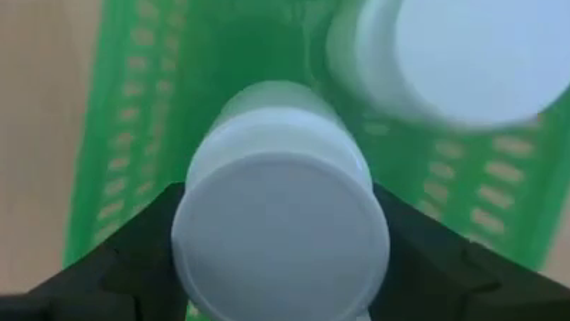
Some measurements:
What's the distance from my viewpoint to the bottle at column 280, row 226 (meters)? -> about 0.080 meters
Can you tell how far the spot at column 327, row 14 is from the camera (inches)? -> about 6.1 inches
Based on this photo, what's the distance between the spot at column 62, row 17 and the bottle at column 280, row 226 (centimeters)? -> about 12.2 centimeters
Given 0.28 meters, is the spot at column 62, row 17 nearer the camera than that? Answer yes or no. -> yes
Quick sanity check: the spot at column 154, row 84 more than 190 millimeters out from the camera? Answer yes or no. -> no
